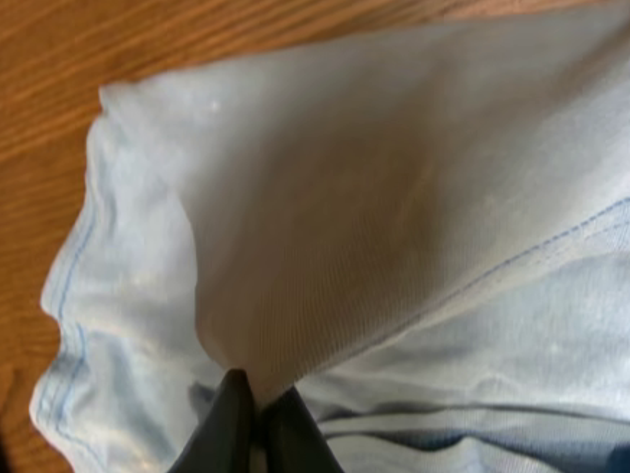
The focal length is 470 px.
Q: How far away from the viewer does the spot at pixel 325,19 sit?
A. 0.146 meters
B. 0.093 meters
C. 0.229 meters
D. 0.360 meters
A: A. 0.146 meters
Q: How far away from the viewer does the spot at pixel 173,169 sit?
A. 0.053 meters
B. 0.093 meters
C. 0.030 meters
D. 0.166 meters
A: D. 0.166 meters
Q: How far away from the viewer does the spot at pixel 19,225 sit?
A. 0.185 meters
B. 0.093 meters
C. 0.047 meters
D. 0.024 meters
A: A. 0.185 meters
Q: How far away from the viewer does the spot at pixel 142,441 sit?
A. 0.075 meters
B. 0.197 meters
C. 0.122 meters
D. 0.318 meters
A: B. 0.197 meters
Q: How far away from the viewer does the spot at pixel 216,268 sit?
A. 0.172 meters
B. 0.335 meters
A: A. 0.172 meters
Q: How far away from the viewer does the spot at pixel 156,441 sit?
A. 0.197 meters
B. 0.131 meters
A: A. 0.197 meters
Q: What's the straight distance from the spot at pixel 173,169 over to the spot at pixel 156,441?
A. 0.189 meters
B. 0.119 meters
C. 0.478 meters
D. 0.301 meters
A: B. 0.119 meters
